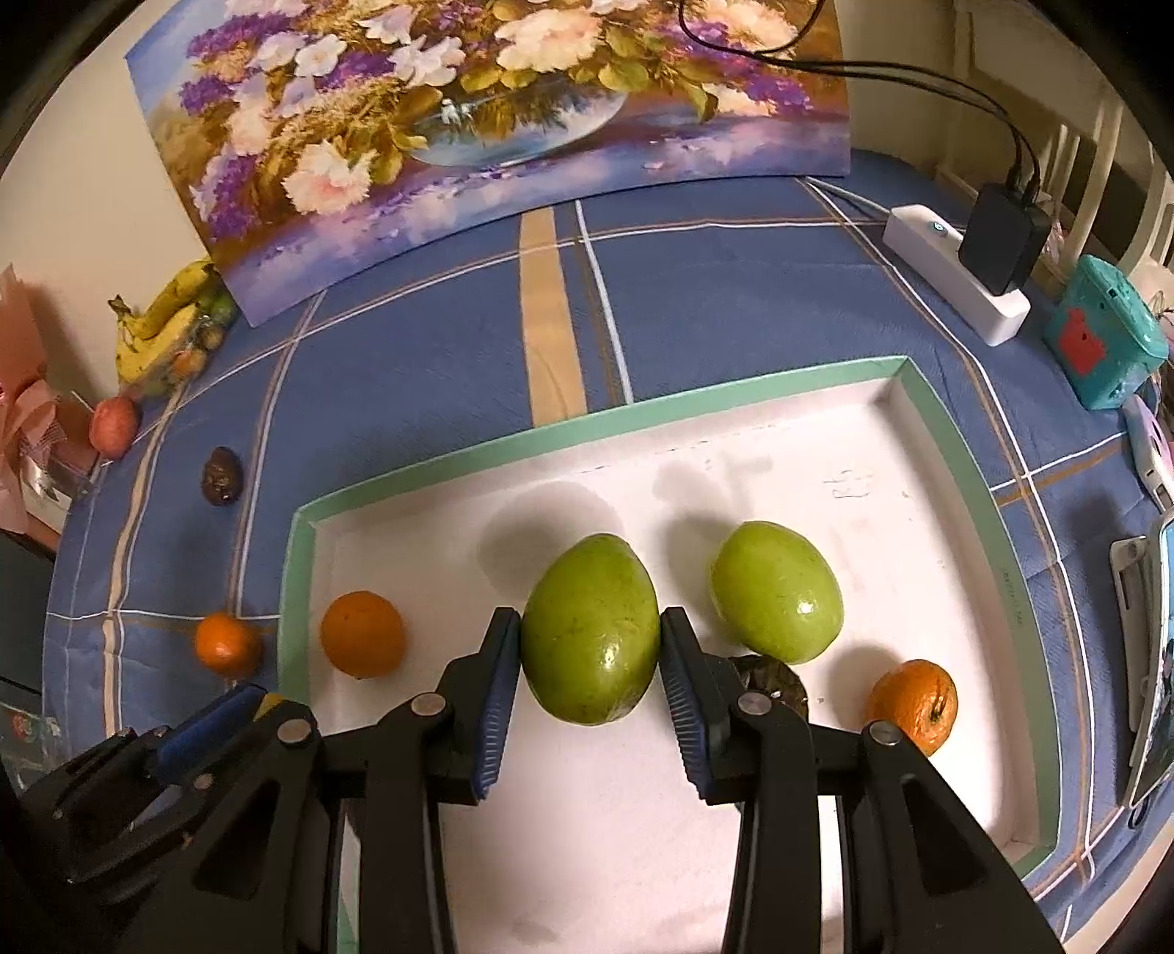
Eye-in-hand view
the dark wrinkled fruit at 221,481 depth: 21cm.
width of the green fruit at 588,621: 3cm.
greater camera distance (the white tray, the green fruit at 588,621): The white tray.
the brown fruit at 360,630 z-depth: 15cm.
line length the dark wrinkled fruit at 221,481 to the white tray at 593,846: 28cm.
